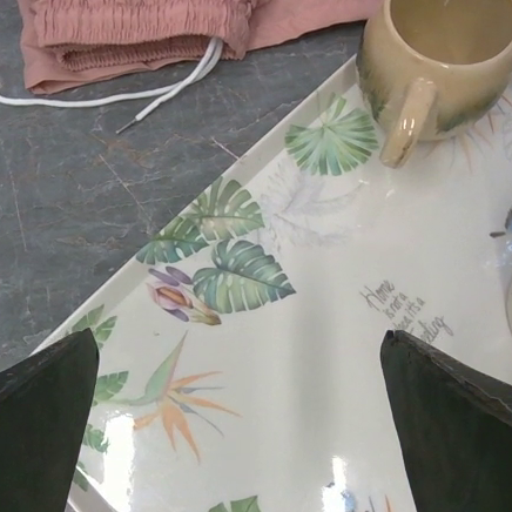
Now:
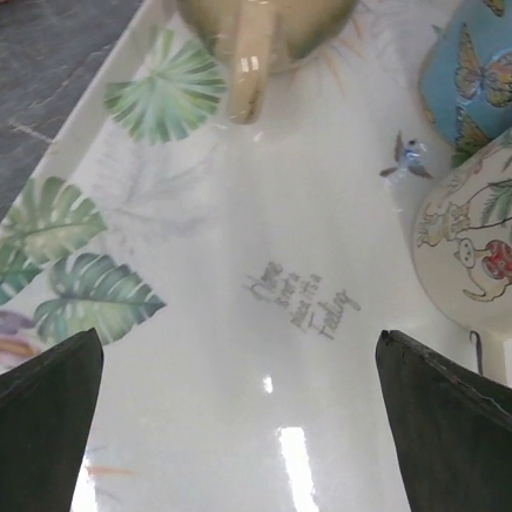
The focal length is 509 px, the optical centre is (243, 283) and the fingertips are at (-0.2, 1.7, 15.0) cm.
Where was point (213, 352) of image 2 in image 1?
[325, 338]
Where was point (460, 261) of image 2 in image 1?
out of view
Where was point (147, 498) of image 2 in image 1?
[244, 439]
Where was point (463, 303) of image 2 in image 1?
out of view
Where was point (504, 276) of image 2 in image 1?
out of view
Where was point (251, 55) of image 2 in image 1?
[411, 118]
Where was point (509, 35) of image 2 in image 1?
out of view
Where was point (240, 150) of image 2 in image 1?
[378, 194]
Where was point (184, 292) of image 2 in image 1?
[312, 287]
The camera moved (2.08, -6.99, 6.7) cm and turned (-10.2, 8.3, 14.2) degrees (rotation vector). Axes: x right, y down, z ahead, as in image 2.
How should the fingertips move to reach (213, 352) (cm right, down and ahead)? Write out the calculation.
In image 1: (325, 338)
Lens distortion: small
Without the rotation = (325, 338) rotated by (10.2, -8.3, -14.2) degrees = (251, 235)
Disparity in y = 235 - 352 = -117 px
Pixels from centre = 235 - 283 = -48 px
Depth = (focal length × move down - pixels from centre × move ahead) / disparity = (509 × (-6.99) - (-48) × 6.7) / (-117) = (-3557.91 - (-321.6)) / (-117) = -3236.31 / (-117) = 27.7 cm
Right of the camera = (x - centre x) × depth / focal length = (213 - 243) × 27.7 / 509 = -1.6 cm
Down from the camera = (y - centre y) × depth / focal length = (352 - 283) × 27.7 / 509 = 3.8 cm
Offset = (right, down, depth) - fingertips = (-1.6, 3.8, 27.7) - (-0.2, 1.7, 15.0) = (-1.4, 2.1, 12.7) cm
Would the fingertips close on that exact spot? no
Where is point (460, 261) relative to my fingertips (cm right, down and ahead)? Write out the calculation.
In image 1: out of view, so can't triangulate
Depth ≈ 23.7 cm
Right of the camera = (x - centre x) × depth / focal length = (460 - 243) × 23.7 / 509 = 10.1 cm
Down from the camera = (y - centre y) × depth / focal length = (261 - 283) × 23.7 / 509 = -1.0 cm
Offset = (right, down, depth) - fingertips = (10.1, -1.0, 23.7) - (-0.2, 1.7, 15.0) = (10.3, -2.7, 8.7) cm
Would the fingertips close on that exact spot? no
